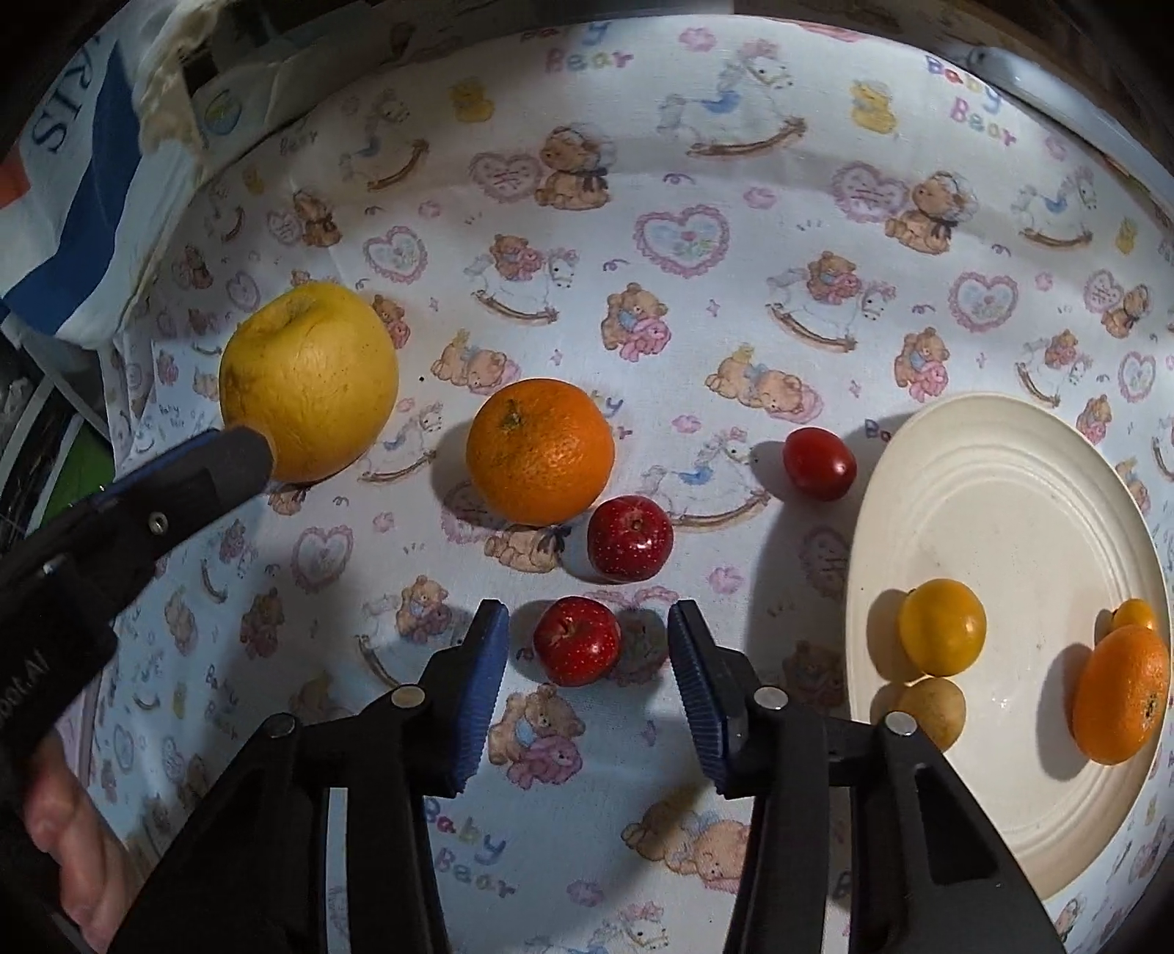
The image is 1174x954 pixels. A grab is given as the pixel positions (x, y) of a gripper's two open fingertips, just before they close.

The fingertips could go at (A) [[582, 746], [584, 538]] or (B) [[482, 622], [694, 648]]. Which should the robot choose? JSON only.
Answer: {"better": "B", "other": "blocked"}

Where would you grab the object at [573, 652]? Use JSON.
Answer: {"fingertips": [[484, 630], [688, 661]]}

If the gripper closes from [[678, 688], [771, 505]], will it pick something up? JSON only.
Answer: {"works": false, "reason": "misses"}

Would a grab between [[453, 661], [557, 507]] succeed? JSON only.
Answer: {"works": false, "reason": "finger_hits_object"}

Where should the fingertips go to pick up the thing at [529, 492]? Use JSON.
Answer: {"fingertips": [[530, 566], [630, 418]]}

